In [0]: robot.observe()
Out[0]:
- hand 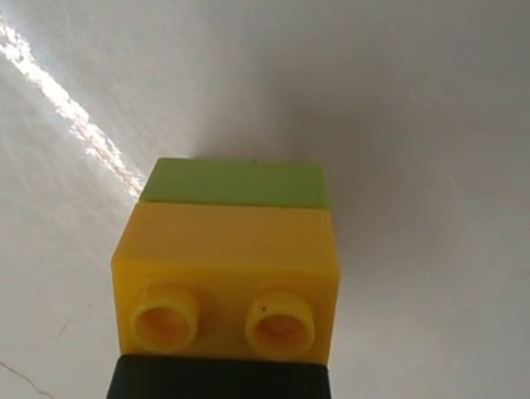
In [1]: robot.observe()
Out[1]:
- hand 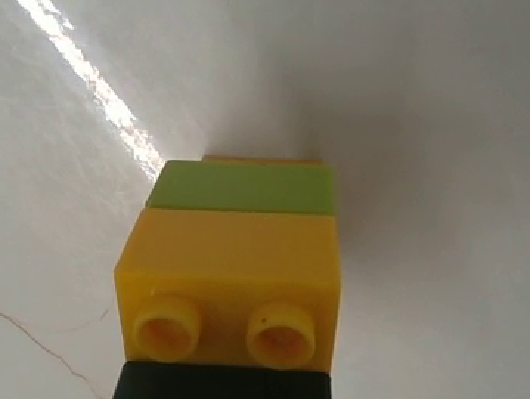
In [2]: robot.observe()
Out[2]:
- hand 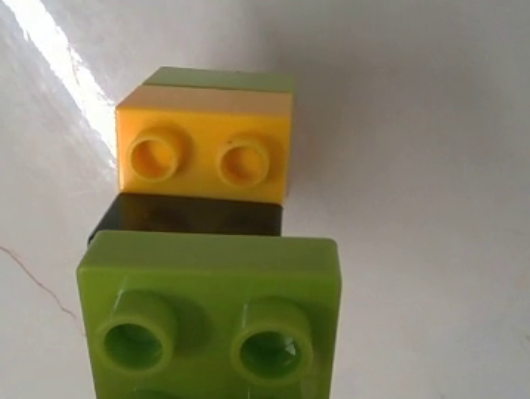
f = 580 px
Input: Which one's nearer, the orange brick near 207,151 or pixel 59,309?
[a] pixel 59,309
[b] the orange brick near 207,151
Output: [b] the orange brick near 207,151
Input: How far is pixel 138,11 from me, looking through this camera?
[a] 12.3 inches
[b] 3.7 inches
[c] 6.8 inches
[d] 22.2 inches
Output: [c] 6.8 inches
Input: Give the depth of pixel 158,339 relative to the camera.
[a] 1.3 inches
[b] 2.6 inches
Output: [b] 2.6 inches
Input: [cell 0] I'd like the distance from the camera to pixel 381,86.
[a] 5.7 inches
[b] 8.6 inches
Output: [a] 5.7 inches
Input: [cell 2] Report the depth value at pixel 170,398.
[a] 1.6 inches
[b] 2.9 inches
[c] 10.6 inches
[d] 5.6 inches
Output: [b] 2.9 inches
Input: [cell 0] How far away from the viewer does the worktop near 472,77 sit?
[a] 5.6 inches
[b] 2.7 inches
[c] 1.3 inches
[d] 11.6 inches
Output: [a] 5.6 inches
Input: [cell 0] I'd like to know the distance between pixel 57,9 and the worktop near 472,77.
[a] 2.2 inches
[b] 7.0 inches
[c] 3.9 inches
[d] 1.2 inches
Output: [c] 3.9 inches
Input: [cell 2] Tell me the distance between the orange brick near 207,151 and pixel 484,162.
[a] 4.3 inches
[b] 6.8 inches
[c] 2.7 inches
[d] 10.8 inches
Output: [a] 4.3 inches
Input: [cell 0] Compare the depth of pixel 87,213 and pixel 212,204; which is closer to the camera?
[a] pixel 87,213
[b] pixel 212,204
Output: [b] pixel 212,204
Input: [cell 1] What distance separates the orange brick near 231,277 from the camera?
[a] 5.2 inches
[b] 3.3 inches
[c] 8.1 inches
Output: [b] 3.3 inches
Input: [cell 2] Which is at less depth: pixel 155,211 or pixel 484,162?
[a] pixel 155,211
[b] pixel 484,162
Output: [a] pixel 155,211
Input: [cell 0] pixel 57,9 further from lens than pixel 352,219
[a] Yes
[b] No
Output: [b] No
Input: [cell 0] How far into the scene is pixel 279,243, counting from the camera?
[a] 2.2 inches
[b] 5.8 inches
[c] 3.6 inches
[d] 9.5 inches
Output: [c] 3.6 inches
